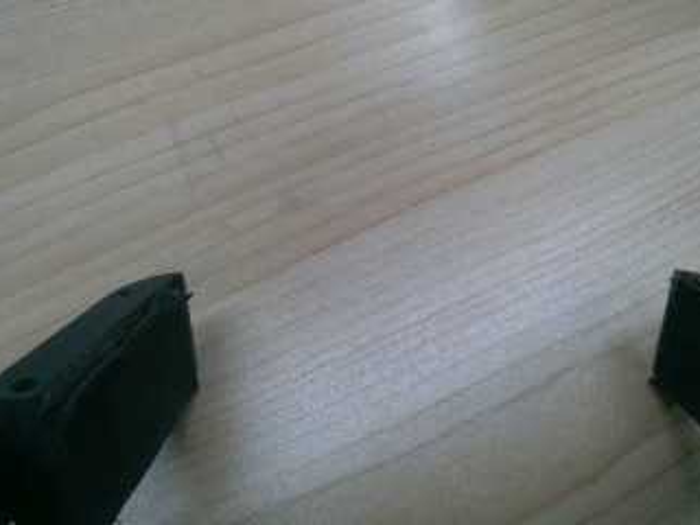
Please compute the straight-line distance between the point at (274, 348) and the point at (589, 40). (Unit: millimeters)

Around 125 millimeters

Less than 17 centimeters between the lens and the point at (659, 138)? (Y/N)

Y

